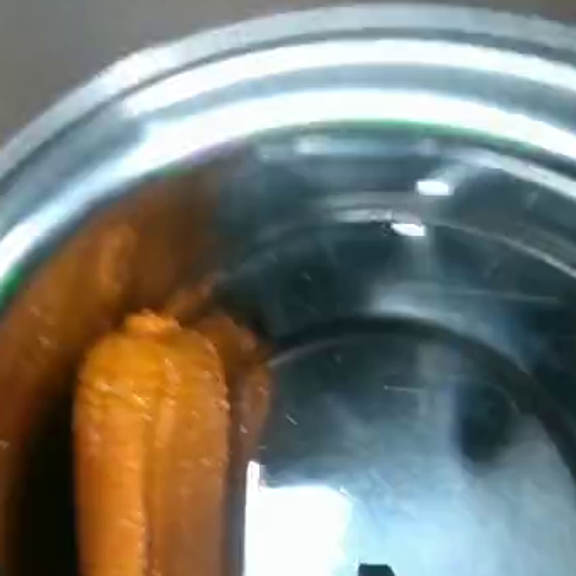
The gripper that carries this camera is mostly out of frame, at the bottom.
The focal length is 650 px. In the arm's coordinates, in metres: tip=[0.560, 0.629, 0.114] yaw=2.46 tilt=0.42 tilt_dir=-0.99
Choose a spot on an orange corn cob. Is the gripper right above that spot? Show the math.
Orange corn cob: pixel (150, 496)
Going straight down, the gripper lands at: (287, 502)
Gap right in the image ≈ -0.024 m
Gap up in the image ≈ 0.011 m
Image right, in the arm's axes = (cos(yaw), sin(yaw)) = (cos(2.46), sin(2.46)) = (-0.777, 0.630)
Image up, in the arm's axes = (-sin(yaw), cos(yaw)) = (-0.630, -0.777)
Move = gap right × image right + gap up × image up = -0.024 × (-0.777, 0.630) + 0.011 × (-0.630, -0.777) = (0.012, -0.024) m
New position = tip + move = (0.560, 0.629) + (0.012, -0.024) = (0.572, 0.605) m
Length of the move = √(0.012² + (-0.024)²) = 0.027 m
Lined up (within 0.02 m)? 0.027 ≥ 0.02, so no
